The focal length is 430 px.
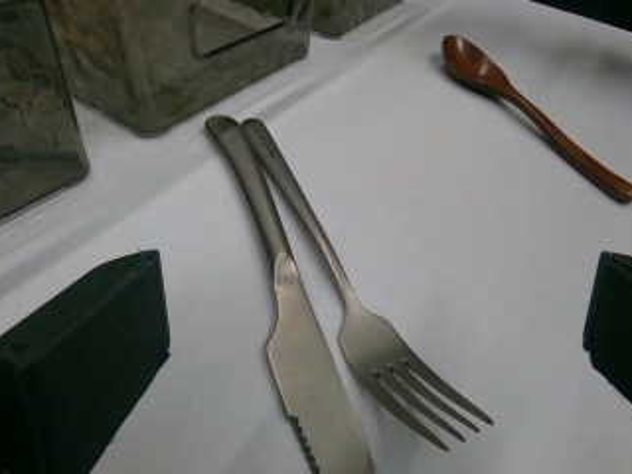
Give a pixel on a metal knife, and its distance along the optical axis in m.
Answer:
(299, 366), 0.149 m

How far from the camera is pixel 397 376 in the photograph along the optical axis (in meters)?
0.151

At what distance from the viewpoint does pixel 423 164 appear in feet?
0.789

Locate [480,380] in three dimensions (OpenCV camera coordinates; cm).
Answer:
(6.1, 5.3, 15.4)

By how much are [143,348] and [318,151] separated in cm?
17.8

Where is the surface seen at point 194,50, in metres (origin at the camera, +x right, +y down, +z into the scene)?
(-0.061, -0.094, 0.217)

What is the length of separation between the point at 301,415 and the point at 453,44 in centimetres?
29.0

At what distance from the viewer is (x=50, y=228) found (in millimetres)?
179

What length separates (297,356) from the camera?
0.151m

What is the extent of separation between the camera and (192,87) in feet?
0.751

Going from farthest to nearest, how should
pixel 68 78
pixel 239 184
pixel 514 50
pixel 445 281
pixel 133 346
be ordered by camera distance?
pixel 514 50 > pixel 68 78 > pixel 239 184 > pixel 445 281 > pixel 133 346

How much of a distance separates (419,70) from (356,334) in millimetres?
238

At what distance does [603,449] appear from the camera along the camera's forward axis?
0.142 metres

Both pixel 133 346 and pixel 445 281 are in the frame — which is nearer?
pixel 133 346

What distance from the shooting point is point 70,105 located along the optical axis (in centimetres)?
17.9

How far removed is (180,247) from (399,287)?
9.3 cm

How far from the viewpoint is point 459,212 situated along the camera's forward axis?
0.710 ft

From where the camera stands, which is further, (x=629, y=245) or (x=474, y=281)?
(x=629, y=245)
